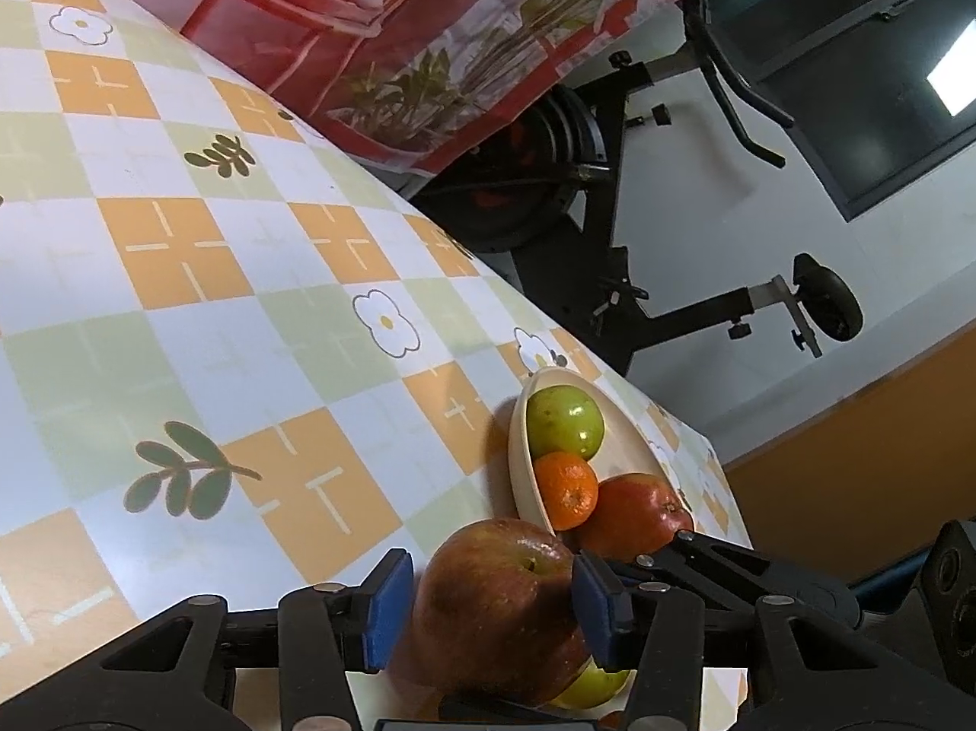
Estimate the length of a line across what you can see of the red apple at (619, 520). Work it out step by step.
Actual size ≈ 5.7 cm
Endpoints: (578, 543), (675, 491)
Apparent size = √((675 − 578)² + (543 − 491)²) = 110 px
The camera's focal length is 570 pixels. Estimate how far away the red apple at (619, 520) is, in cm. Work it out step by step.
Depth = focal length × actual size ÷ apparent size = 570 × 5.7 ÷ 110 = 29.5 cm
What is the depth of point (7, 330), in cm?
11.9
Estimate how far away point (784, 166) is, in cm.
116.5
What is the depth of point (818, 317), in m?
1.054
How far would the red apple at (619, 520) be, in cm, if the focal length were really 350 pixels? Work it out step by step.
Depth = focal length × actual size ÷ apparent size = 350 × 5.7 ÷ 110 = 18.1 cm
